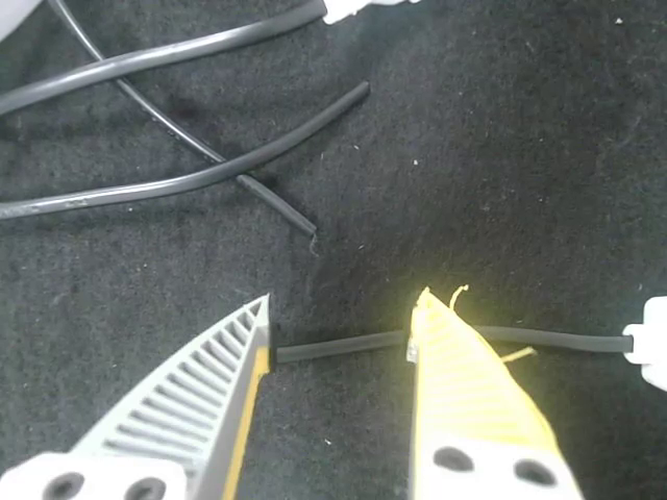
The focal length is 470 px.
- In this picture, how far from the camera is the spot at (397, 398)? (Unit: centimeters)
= 15.0
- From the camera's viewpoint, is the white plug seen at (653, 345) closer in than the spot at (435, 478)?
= No
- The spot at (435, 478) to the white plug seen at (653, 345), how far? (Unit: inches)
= 4.2
